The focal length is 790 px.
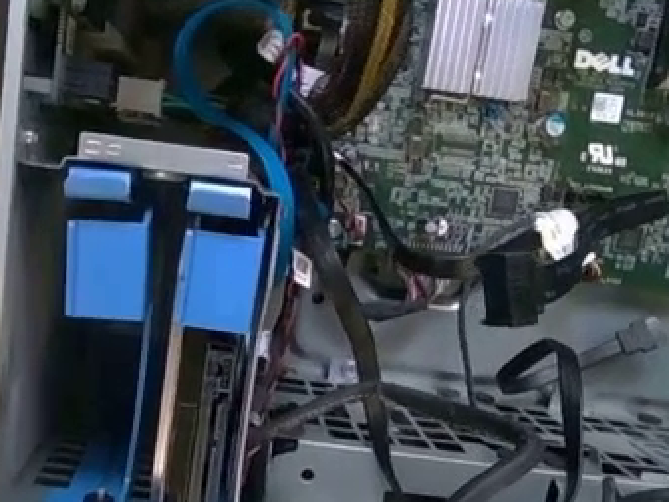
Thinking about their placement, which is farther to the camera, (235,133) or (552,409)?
(552,409)

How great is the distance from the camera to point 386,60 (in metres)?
0.267

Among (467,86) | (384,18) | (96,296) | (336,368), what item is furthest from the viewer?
(336,368)

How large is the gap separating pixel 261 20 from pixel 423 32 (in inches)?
3.87

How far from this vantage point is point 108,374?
13.52 inches

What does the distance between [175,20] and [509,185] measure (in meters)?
0.159

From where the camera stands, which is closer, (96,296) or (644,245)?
(96,296)

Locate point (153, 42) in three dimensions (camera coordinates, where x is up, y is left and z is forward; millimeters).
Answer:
(71, 62, 268)

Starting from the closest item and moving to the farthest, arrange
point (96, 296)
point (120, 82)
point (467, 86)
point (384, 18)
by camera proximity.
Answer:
point (96, 296), point (120, 82), point (384, 18), point (467, 86)

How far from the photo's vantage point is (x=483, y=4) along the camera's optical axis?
0.337 m

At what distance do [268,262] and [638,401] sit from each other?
249mm

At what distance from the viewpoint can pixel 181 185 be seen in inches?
8.21

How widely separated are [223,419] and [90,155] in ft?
0.265

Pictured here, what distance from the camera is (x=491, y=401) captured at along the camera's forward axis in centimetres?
36.3

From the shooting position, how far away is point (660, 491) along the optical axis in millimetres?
257

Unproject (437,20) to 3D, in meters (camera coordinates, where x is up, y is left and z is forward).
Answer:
(0.092, -0.040, 0.335)

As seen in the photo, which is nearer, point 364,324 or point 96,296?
point 96,296

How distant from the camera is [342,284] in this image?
24.0 centimetres

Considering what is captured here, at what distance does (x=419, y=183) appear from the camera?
349 millimetres

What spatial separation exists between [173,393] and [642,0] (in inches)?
10.27

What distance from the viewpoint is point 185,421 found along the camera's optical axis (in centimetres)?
21.4

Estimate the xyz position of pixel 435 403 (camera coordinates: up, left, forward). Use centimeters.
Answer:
(-6.4, -4.2, 33.4)

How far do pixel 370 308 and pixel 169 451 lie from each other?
0.150 m
